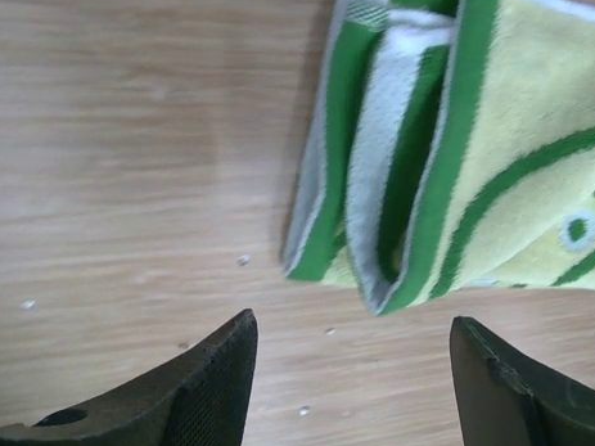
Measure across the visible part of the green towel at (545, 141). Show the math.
True size ≈ 12.1 cm
Edges: (521, 286), (569, 1)
Size in the image = √((569 − 521)² + (286 − 1)²) = 289 px
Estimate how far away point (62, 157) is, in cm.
16.6
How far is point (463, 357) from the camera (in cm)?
12.9
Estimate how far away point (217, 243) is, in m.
0.200
